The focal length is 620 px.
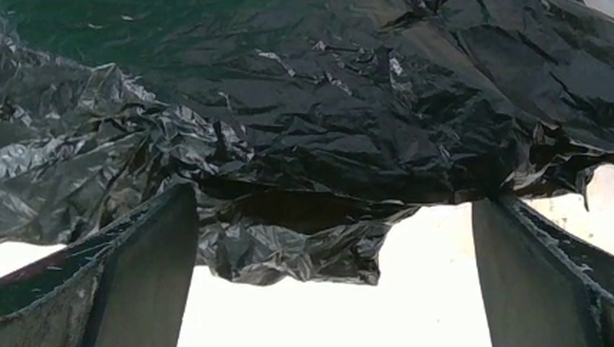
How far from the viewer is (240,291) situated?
33.3 centimetres

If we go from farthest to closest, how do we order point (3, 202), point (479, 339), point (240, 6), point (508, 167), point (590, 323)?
point (479, 339), point (3, 202), point (240, 6), point (508, 167), point (590, 323)

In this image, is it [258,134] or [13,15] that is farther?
[13,15]

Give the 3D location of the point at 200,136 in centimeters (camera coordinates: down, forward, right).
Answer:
(-0.8, 14.0, -2.4)

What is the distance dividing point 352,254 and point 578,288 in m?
0.078

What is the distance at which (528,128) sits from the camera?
4.89 inches

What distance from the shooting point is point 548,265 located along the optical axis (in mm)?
94

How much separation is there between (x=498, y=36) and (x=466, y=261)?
0.141m

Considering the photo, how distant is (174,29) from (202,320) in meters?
0.236

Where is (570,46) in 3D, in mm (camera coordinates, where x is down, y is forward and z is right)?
(-28, 130, 58)

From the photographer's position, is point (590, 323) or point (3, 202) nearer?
point (590, 323)

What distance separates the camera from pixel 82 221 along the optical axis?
0.606 feet

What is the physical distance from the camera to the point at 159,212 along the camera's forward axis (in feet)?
0.406

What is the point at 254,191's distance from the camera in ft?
0.494

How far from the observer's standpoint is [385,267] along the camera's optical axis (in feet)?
0.918

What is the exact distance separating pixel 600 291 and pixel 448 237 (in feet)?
0.585

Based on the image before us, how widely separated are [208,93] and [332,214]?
1.56 inches

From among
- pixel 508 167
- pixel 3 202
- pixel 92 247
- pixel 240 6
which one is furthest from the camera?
pixel 3 202

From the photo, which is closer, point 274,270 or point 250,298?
point 274,270

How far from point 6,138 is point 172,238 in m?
0.075

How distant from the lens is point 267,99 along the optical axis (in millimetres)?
135

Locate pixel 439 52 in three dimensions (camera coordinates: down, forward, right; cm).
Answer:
(-2.6, 13.1, 2.9)

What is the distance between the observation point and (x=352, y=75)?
5.25 inches
